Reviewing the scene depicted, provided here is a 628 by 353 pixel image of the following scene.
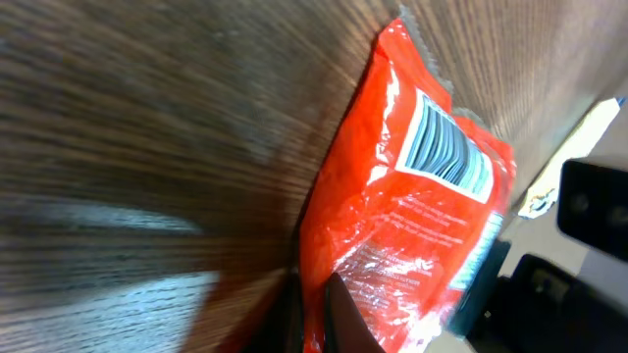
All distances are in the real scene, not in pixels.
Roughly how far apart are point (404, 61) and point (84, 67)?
0.231ft

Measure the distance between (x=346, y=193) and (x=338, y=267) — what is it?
0.023 meters

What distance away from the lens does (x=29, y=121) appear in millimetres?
41

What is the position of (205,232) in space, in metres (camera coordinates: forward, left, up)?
(0.074, 0.026, -0.013)

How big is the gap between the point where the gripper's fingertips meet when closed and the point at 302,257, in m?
0.010

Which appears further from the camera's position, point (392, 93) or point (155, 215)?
point (392, 93)

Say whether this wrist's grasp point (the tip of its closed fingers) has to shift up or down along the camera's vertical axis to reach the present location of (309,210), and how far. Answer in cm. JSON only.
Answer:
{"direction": "up", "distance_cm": 2.4}

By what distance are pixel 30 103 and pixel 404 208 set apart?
0.304ft

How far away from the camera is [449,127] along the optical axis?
0.103 meters

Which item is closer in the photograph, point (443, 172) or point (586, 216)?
point (443, 172)

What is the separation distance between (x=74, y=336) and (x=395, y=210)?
3.40 inches

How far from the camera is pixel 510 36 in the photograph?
0.130 m

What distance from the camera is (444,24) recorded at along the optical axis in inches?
3.65

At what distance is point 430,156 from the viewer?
0.099 meters

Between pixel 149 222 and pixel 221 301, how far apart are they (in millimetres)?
43

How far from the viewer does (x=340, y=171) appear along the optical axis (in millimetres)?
89

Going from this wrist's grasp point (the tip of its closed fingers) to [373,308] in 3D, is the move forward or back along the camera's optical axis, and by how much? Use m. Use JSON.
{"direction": "forward", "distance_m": 0.019}

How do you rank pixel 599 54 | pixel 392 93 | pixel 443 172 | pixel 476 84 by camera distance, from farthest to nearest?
pixel 599 54 > pixel 476 84 > pixel 443 172 > pixel 392 93

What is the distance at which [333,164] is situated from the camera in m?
0.089

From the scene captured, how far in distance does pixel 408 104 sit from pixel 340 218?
0.037 metres

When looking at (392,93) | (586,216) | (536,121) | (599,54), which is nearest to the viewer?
(392,93)

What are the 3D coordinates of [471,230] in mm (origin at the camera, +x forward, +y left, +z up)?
(131, -64, -22)

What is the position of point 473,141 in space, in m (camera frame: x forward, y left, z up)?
(0.121, -0.060, 0.013)

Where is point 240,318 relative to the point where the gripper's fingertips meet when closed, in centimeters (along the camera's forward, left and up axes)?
(1.3, 2.4, -1.4)

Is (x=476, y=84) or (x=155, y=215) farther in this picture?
(x=476, y=84)

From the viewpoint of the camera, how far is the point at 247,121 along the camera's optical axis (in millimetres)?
64

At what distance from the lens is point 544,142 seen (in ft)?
1.183
